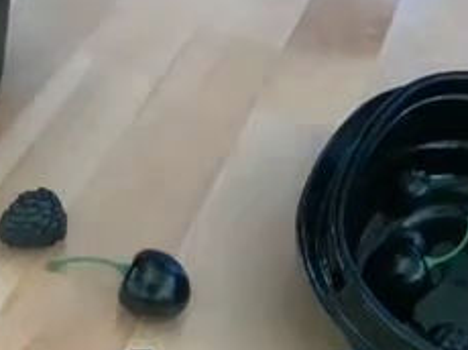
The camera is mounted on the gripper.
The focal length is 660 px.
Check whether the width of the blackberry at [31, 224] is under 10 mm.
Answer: No.
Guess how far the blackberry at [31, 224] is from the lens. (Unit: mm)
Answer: 248 mm.
